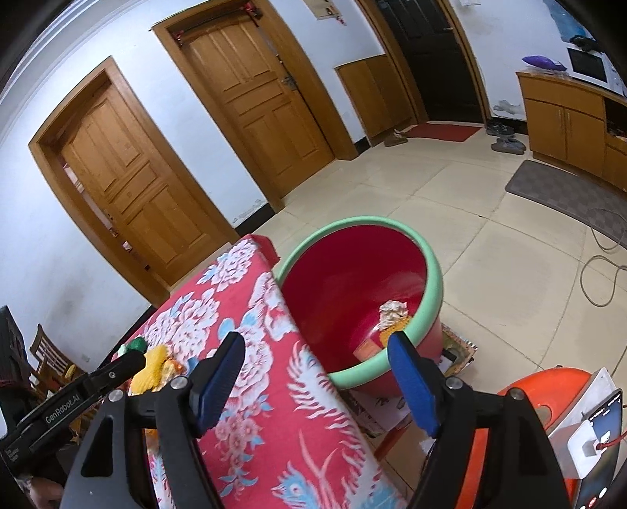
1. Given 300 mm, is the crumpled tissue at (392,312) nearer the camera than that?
no
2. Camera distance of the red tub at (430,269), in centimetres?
23.1 cm
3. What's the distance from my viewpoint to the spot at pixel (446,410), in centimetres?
5.9 cm
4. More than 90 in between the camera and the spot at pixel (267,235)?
no
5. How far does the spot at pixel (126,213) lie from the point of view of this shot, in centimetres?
163.3 cm
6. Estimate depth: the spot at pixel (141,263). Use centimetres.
187.4 cm
